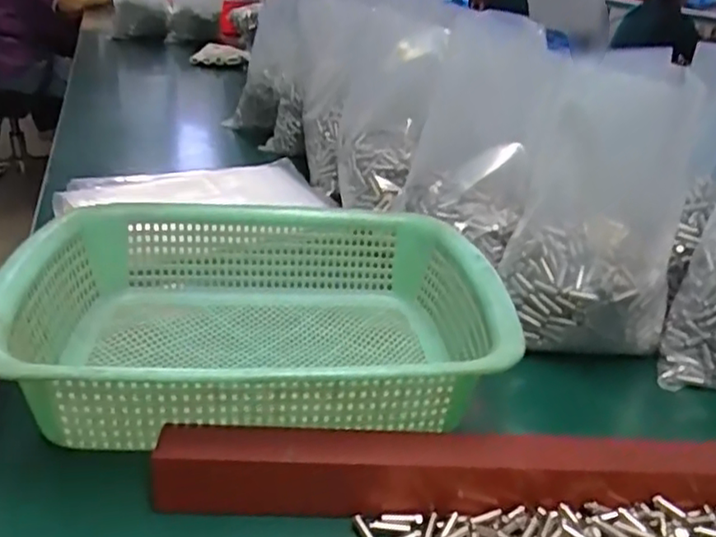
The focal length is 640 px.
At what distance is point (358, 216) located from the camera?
1.646 feet

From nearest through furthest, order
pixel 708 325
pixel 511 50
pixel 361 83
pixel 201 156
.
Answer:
pixel 708 325, pixel 511 50, pixel 361 83, pixel 201 156

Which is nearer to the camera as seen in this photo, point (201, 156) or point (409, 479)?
point (409, 479)

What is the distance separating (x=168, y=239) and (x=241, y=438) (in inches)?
7.93

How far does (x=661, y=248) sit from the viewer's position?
45.5 centimetres

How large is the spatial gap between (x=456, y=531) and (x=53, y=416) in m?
0.21

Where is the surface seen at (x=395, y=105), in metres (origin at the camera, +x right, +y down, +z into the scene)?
(0.037, -0.158, 0.619)

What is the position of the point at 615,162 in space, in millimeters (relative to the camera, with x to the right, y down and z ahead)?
(200, -82, 489)

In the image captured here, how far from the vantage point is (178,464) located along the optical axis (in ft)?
1.02

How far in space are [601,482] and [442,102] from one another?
1.054 feet

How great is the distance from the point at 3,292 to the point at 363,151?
1.285ft

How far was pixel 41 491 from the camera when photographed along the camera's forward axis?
0.32 meters

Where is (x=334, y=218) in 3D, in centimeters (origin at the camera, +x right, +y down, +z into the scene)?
(-1.8, -3.9, 49.8)

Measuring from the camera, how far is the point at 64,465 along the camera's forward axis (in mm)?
335

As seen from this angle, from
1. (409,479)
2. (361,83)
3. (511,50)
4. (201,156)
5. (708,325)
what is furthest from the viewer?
(201,156)

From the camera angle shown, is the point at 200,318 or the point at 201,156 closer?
the point at 200,318

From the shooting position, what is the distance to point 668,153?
19.17 inches

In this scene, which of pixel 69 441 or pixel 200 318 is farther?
pixel 200 318

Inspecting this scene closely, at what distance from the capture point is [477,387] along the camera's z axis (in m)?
0.49

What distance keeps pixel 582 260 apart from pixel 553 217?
2.45 inches

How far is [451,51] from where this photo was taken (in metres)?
0.51

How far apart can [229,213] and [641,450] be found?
0.33 metres

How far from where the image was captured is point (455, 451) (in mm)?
336
